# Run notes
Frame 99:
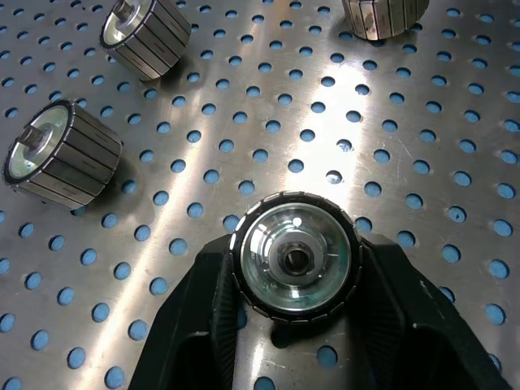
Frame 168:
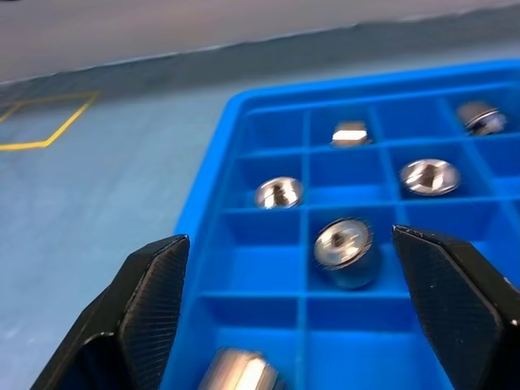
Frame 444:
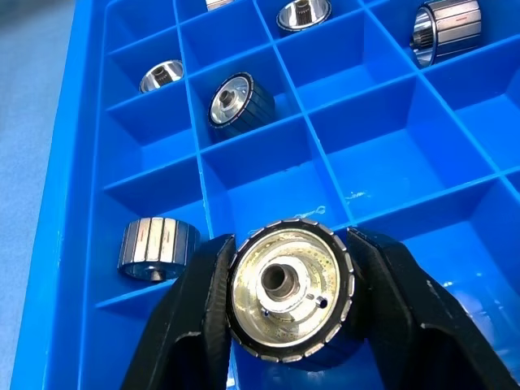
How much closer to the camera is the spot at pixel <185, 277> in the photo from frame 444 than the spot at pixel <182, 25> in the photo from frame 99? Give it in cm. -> 5.9 centimetres
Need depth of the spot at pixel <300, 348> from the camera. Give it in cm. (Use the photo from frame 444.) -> 7.8 centimetres
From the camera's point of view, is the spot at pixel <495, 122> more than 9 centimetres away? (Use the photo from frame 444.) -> Yes
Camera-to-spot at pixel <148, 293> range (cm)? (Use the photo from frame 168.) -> 7.1 centimetres
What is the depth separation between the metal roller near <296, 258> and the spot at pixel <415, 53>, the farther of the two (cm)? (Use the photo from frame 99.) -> 4.5 centimetres
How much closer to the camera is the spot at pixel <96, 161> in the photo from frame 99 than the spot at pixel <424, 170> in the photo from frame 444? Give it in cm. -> 2.2 centimetres
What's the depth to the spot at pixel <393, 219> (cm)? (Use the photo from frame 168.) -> 17.3 centimetres
